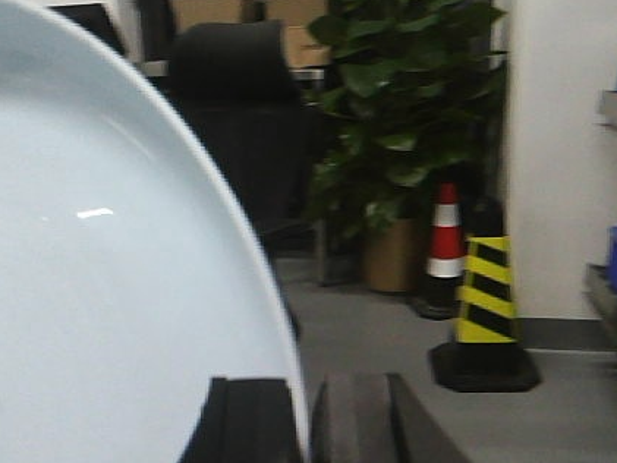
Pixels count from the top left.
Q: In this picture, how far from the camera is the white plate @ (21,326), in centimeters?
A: 16.9 cm.
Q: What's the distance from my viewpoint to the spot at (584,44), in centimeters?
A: 227.6 cm.
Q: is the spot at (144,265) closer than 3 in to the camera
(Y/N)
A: N.
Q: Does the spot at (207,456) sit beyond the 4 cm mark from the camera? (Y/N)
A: Y.
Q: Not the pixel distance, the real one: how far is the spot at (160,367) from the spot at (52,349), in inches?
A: 1.1 in.
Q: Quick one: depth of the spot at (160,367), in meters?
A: 0.160 m.
